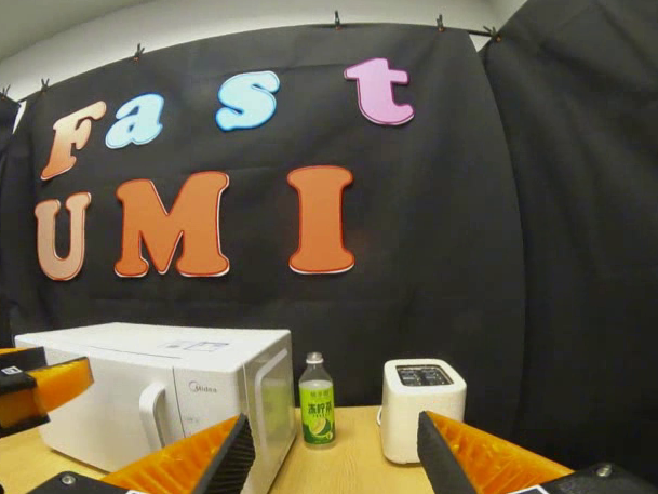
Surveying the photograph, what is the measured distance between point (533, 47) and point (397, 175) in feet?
2.239

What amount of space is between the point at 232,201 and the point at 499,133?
2.506 feet

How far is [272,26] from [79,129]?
0.774 metres

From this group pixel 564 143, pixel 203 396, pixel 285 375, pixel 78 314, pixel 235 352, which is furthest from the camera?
pixel 78 314

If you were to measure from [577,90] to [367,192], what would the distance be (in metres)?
0.675

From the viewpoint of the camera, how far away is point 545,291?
2.428 ft

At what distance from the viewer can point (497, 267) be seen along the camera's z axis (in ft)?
2.587

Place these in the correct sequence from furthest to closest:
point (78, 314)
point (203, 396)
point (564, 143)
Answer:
point (78, 314), point (564, 143), point (203, 396)

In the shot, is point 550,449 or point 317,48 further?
point 317,48

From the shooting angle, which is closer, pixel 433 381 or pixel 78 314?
pixel 433 381

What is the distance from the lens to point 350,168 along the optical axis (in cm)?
83.8

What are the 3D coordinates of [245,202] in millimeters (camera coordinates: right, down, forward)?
(-209, -128, 837)

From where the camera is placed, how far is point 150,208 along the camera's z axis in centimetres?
84.5

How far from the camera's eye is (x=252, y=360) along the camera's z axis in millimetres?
389

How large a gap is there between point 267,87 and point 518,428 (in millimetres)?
1315

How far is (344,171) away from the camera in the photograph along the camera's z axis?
2.748ft

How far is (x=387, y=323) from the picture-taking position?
31.12 inches

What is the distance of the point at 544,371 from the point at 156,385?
86.3 cm

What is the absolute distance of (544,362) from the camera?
2.302 feet

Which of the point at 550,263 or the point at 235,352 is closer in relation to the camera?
the point at 235,352

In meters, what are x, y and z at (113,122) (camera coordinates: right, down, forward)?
(-0.698, -0.472, 0.879)

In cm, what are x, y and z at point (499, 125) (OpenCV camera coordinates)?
(48.7, -40.3, 83.6)

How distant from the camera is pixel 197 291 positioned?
0.818 m
